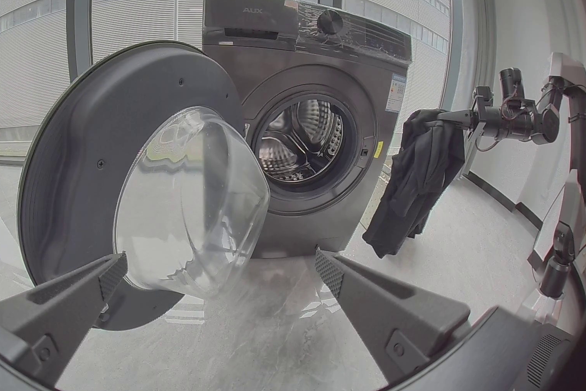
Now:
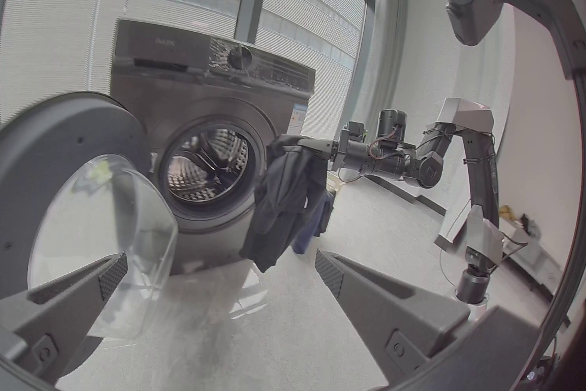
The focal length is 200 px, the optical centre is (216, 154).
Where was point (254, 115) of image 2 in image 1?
[350, 85]
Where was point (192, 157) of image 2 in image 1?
[283, 137]
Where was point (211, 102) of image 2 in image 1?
[304, 71]
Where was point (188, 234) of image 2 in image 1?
[276, 214]
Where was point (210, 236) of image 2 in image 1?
[298, 220]
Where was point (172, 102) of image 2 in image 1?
[264, 71]
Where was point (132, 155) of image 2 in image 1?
[227, 115]
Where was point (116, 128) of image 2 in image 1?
[212, 81]
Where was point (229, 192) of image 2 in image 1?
[322, 174]
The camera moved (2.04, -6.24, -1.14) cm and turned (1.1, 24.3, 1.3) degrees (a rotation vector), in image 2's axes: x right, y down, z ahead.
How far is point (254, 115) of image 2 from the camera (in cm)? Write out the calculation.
Match in image 1: (350, 85)
Lens distortion: too large to triangulate
Depth by eye ~ 56.4 cm
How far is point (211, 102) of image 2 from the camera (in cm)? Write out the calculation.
Match in image 1: (304, 71)
Lens distortion: too large to triangulate
Depth by eye ~ 49.9 cm
